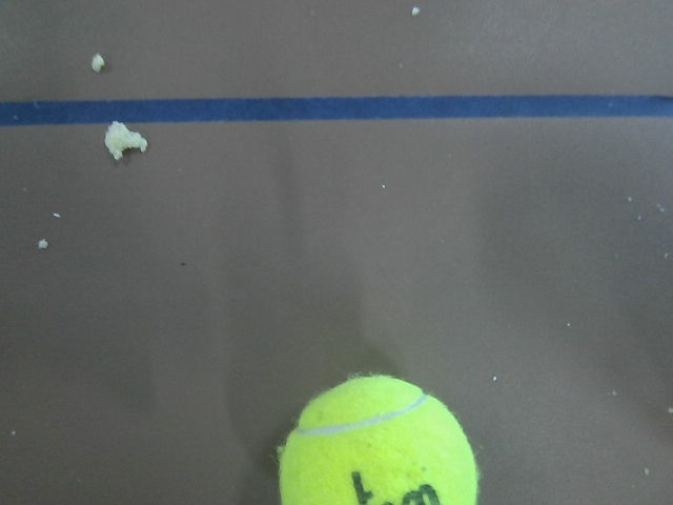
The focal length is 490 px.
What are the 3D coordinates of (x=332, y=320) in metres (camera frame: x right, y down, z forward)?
(-0.002, 0.027, 0.206)

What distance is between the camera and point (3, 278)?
197 mm

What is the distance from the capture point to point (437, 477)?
148 mm

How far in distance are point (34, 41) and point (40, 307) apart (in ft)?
0.357

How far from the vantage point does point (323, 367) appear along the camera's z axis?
0.205 meters

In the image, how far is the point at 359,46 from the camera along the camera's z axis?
208 mm

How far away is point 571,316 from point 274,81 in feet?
0.532

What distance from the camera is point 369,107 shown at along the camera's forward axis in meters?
0.208

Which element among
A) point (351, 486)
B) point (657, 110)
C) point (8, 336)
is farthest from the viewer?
point (657, 110)

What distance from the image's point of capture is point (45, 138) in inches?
7.83

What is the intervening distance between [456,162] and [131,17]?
0.149 meters

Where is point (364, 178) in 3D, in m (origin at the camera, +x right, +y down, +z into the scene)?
(0.012, -0.033, 0.207)

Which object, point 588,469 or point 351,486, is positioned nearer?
point 351,486

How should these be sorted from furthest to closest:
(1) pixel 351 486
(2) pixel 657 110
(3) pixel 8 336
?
(2) pixel 657 110 > (3) pixel 8 336 > (1) pixel 351 486

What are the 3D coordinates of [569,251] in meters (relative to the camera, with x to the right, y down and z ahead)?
(0.101, -0.001, 0.213)

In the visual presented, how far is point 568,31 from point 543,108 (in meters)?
0.037

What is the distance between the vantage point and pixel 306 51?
0.677 feet

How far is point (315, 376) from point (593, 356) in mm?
121

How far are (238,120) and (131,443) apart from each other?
0.140 meters

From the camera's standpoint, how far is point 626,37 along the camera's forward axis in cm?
21.6

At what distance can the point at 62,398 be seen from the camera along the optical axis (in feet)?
0.648

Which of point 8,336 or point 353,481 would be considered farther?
point 8,336

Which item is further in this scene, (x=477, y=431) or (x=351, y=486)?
(x=477, y=431)
